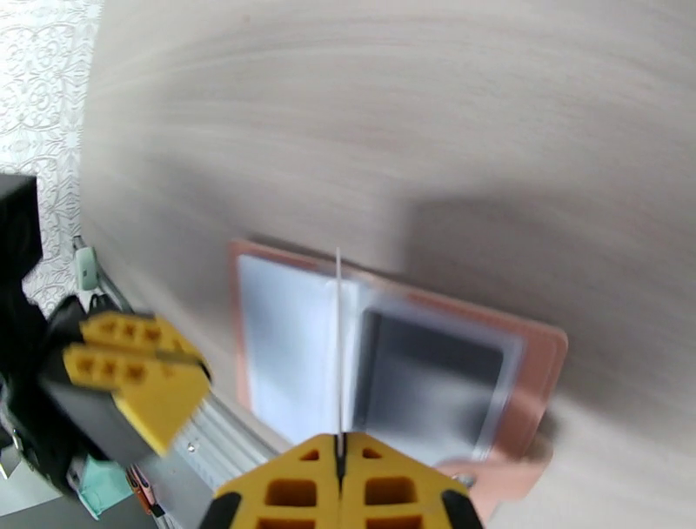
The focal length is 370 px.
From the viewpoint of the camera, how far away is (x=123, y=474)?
0.581 m

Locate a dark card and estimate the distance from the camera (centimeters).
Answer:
(430, 373), 12.4 centimeters

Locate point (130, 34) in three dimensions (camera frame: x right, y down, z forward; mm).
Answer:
(-215, -234, 251)

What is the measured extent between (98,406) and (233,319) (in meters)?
0.103

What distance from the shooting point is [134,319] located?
5.92 inches

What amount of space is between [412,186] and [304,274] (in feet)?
0.189

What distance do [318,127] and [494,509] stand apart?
0.179m

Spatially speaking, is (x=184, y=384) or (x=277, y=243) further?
(x=277, y=243)

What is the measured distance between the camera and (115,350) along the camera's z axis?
5.22 inches

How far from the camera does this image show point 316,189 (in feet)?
0.483

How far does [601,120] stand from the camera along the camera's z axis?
78 mm

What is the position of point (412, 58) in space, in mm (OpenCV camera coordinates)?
(23, -73, 109)

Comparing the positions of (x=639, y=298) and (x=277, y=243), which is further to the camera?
(x=277, y=243)

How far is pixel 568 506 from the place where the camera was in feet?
0.330

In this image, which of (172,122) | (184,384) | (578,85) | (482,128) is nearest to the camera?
(578,85)

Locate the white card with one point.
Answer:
[337, 349]

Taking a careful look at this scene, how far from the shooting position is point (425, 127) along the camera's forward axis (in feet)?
0.372

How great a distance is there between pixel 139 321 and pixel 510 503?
0.185 metres

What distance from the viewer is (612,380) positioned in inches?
3.49
